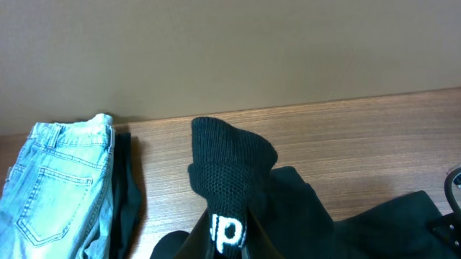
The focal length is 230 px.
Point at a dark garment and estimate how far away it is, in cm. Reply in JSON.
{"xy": [125, 190], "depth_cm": 44.5}
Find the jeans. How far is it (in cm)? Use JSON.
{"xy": [56, 203], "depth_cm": 43.9}
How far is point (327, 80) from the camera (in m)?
0.46
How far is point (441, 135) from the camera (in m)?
0.46
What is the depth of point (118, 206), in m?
0.42
